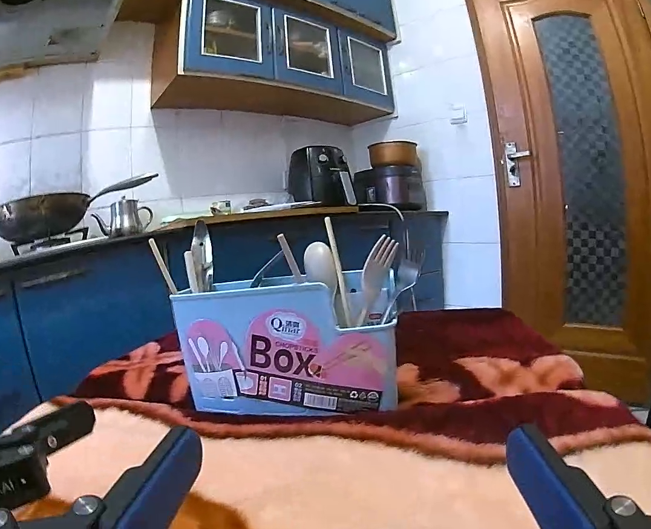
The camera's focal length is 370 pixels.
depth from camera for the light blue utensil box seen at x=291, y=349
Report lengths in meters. 0.281 m.
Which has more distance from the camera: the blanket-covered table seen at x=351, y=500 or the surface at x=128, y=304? The surface at x=128, y=304.
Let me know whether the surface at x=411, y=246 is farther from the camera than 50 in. Yes.
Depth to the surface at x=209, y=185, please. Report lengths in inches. 56.5 in.
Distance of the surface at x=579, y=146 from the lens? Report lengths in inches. 44.3 in.
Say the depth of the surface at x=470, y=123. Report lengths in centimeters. 149.7 cm.
